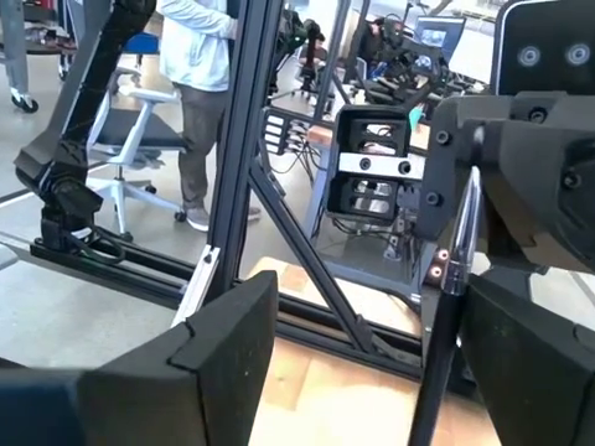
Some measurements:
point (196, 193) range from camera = 2.36 meters
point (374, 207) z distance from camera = 0.19 meters
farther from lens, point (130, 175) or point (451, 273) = point (130, 175)
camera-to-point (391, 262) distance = 2.31 meters
